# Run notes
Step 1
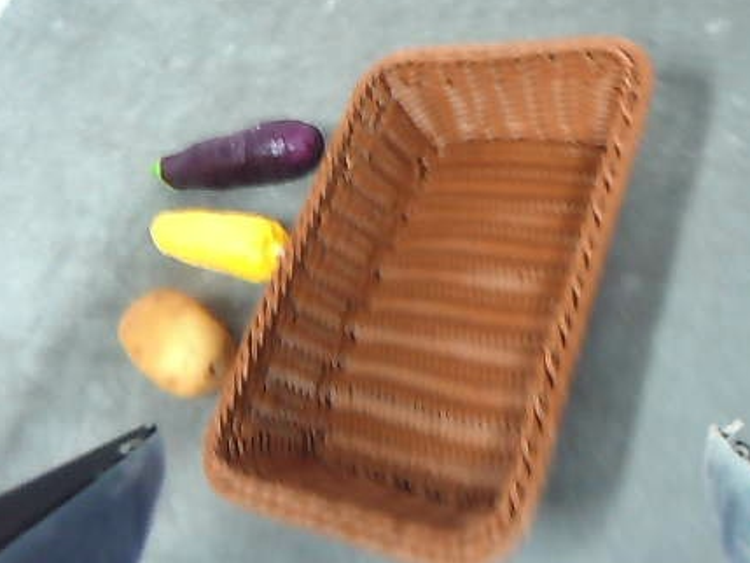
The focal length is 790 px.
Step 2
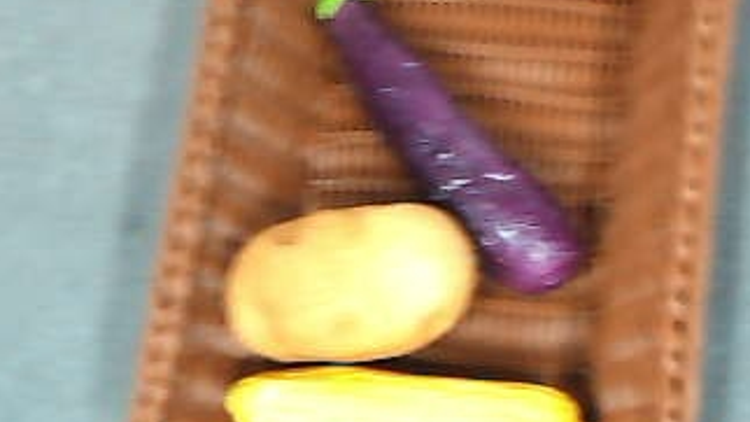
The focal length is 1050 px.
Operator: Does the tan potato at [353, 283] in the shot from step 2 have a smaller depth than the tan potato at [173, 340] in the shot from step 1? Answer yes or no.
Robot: yes
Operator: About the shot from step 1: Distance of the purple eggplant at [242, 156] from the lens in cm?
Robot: 57.1 cm
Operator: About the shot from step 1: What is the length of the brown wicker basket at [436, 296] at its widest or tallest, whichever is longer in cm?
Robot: 27.5 cm
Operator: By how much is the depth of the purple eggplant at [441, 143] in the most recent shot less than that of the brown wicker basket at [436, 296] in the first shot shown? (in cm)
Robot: 8.2 cm
